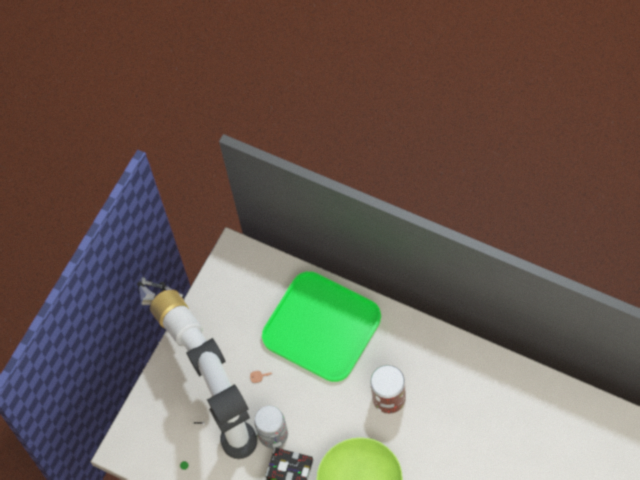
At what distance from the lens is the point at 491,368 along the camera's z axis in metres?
3.743

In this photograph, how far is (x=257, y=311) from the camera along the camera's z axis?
3.839 m

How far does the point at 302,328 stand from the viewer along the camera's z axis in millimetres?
3810

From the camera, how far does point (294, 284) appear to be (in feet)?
12.634

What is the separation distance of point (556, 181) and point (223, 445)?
146.9 centimetres

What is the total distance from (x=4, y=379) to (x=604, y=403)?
1.280 m

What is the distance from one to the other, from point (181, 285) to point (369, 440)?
0.934 m

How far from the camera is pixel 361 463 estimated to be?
3666 millimetres

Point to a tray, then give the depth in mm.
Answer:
[321,326], 3809 mm

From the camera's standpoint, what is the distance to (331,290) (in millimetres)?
3845

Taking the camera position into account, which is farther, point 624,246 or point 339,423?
point 624,246

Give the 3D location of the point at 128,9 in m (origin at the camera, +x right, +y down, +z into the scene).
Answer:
(-0.563, -0.678, 5.041)

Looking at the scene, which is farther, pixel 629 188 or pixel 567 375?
pixel 629 188

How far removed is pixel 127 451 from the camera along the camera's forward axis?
146.41 inches

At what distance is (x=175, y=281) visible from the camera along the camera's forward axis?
4.340 m

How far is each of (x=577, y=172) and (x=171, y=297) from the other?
1.473 metres

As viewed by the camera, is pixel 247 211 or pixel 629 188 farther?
pixel 629 188

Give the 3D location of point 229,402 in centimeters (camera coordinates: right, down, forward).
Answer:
(-18.1, 32.5, 342.7)
